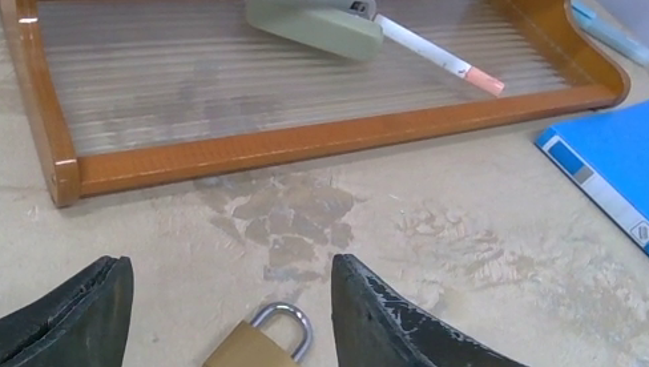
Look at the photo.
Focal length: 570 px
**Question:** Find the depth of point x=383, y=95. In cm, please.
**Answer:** 43.8 cm

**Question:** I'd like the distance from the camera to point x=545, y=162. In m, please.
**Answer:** 0.476 m

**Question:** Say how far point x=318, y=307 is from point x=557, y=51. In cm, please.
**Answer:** 39.9 cm

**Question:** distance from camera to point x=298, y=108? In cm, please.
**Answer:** 39.9 cm

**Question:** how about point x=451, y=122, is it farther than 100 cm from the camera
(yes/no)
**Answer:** No

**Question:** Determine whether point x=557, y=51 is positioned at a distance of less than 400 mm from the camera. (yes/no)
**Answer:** No

